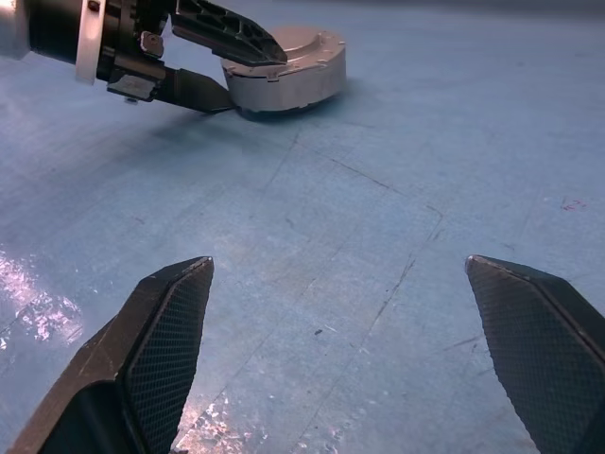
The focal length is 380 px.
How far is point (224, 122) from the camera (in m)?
0.290
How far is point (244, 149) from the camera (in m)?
0.260
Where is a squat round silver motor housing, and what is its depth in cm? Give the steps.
Pixel: (314, 75)
Endpoints: (226, 83), (344, 54)
Span in pixels = sqrt((344 - 226)^2 + (83 - 54)^2) = 122 px
Real span: about 8.6 cm
Depth = focal length * real span / span in pixels = 380 * 8.6 / 122 = 26.8 cm
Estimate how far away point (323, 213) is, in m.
0.208
